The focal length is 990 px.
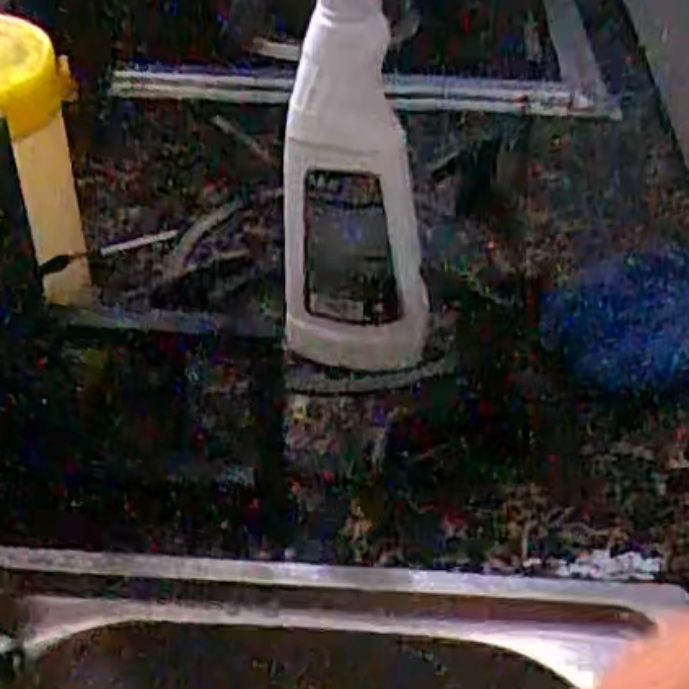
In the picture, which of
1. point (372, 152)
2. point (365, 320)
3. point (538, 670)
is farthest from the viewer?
point (365, 320)

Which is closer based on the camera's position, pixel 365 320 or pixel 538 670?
pixel 538 670

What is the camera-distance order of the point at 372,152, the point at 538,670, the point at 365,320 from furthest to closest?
the point at 365,320 > the point at 372,152 > the point at 538,670

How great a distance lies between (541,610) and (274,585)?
0.133 metres

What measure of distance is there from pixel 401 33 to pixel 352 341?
185 millimetres

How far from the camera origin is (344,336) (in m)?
0.597

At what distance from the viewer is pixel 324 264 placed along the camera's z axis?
22.61 inches

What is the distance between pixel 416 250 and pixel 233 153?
187mm

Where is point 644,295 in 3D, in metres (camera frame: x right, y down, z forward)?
(0.168, -0.027, 0.556)

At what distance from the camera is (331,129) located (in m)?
0.522

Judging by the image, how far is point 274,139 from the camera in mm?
670

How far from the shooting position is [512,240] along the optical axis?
55.2 cm

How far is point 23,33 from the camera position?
19.96 inches

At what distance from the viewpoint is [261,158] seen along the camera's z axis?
0.685m

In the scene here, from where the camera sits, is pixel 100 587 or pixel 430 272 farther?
pixel 430 272

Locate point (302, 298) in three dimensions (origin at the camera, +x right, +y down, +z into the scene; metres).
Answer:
(-0.025, -0.026, 0.590)

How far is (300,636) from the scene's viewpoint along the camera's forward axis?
483 millimetres

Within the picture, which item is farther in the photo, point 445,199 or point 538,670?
point 445,199

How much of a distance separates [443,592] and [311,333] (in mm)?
187

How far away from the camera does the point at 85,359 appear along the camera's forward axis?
531mm

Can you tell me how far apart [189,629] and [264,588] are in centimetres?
4.2

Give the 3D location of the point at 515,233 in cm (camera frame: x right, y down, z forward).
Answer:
(9.4, -6.0, 54.9)
